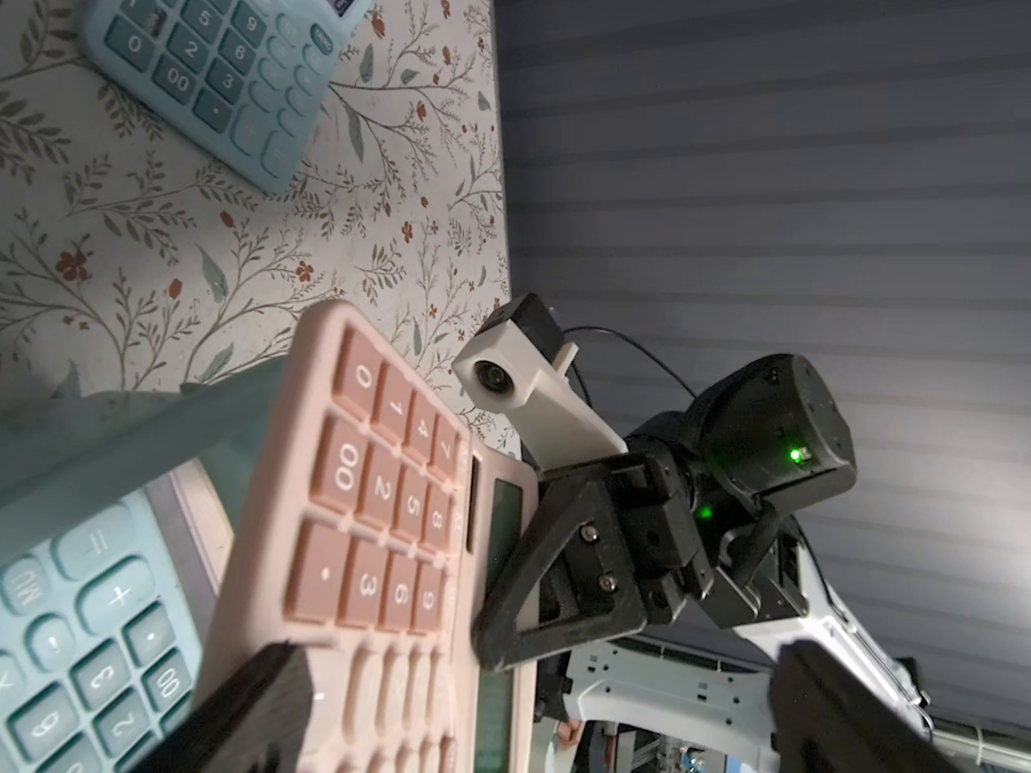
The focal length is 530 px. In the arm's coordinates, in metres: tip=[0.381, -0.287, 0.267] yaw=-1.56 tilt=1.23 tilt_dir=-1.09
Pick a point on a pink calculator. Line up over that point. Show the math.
Pink calculator: pixel (388, 510)
Where the gripper would land: (343, 624)
Error right in the image ≈ 0.020 m
Error up in the image ≈ 0.017 m
Image right, in the arm's axes = (cos(yaw), sin(yaw)) = (cos(-1.56), sin(-1.56)) = (0.011, -1.000)
Image up, in the arm's axes = (-sin(yaw), cos(yaw)) = (1.000, 0.011)
Move = error right × image right + error up × image up = 0.020 × (0.011, -1.000) + 0.017 × (1.000, 0.011) = (0.017, -0.020) m
New position = tip + move = (0.381, -0.287) + (0.017, -0.020) = (0.398, -0.307) m
Length of the move = √(0.017² + (-0.020)²) = 0.026 m
Already lined up (within 0.02 m)? 0.026 ≥ 0.02, so no
